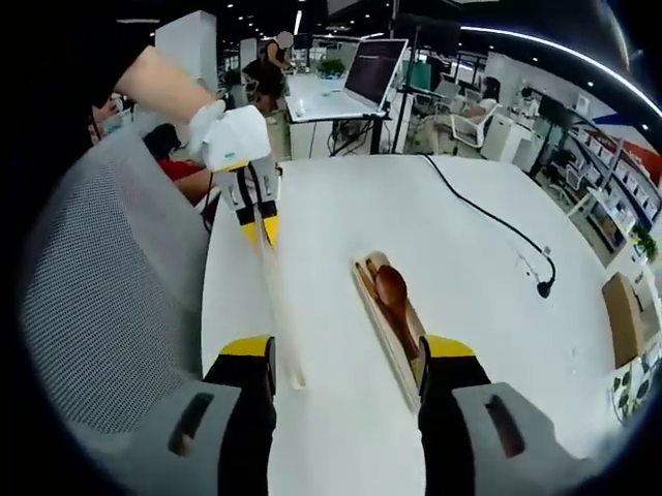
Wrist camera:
* **distance from camera to the surface at (190, 284):** 27.8 cm
* **the surface at (342, 289) observed depth:** 30.3 cm
* **range to the surface at (524, 184):** 65.1 cm
* **closer: the surface at (330, 287) or the surface at (408, 307):** The surface at (408, 307)
* **viewer distance to the surface at (292, 274):** 31.4 cm
* **the surface at (385, 168) depth (from camera):** 55.0 cm
